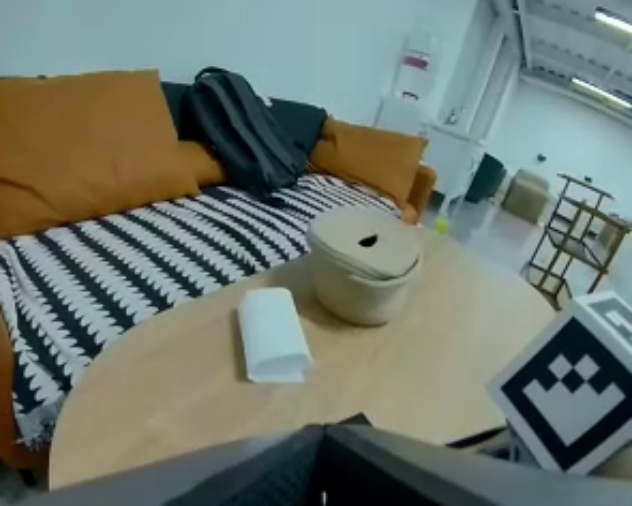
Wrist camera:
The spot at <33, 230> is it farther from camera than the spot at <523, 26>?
no

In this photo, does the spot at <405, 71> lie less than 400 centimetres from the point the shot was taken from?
yes

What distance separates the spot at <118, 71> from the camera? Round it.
69 centimetres

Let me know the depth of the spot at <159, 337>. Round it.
32 centimetres

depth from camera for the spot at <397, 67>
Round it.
196 centimetres

